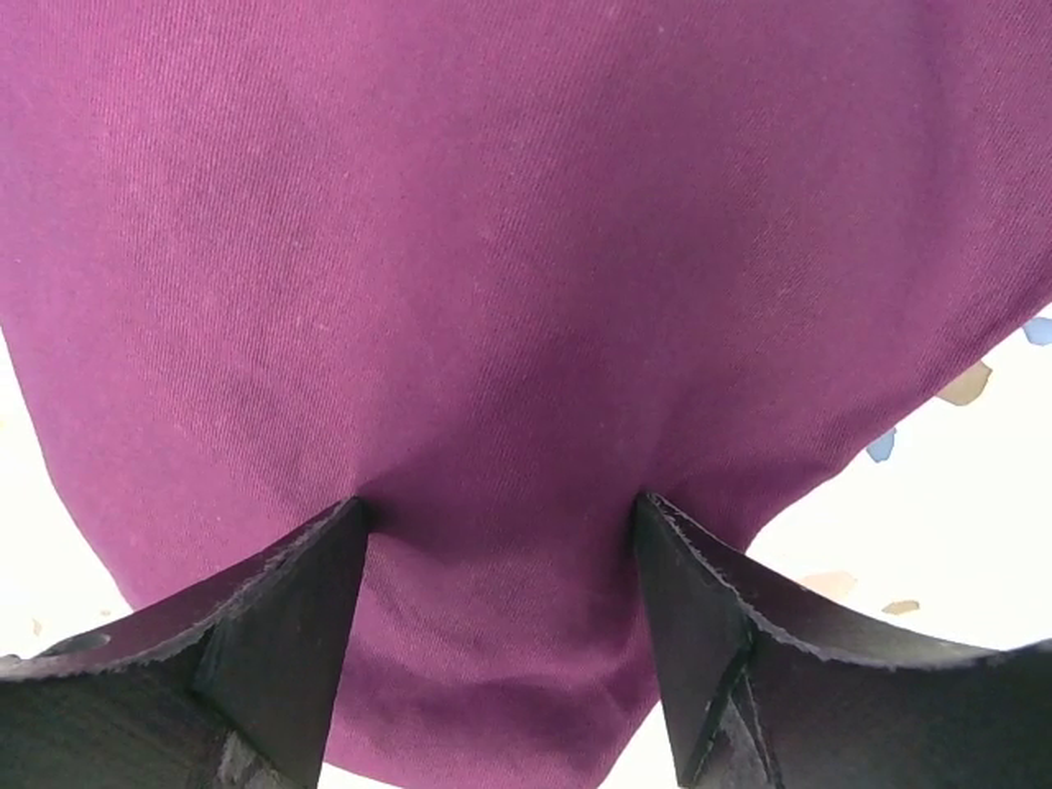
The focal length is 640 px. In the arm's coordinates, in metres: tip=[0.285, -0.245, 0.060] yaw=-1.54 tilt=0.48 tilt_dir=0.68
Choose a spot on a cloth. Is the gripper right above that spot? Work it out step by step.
Cloth: pixel (495, 270)
Spot straight below the gripper: (501, 505)
Offset right in the image ≈ 0.002 m
Offset up in the image ≈ 0.057 m
Image right, in the arm's axes = (cos(yaw), sin(yaw)) = (cos(-1.54), sin(-1.54)) = (0.031, -1.000)
Image up, in the arm's axes = (-sin(yaw), cos(yaw)) = (1.000, 0.031)
Move = offset right × image right + offset up × image up = 0.002 × (0.031, -1.000) + 0.057 × (1.000, 0.031) = (0.057, 0.000) m
New position = tip + move = (0.285, -0.245) + (0.057, 0.000) = (0.342, -0.245) m
Length of the move = √(0.057² + 0.000²) = 0.057 m
Lined up (within 0.02 m)? 0.057 ≥ 0.02, so no
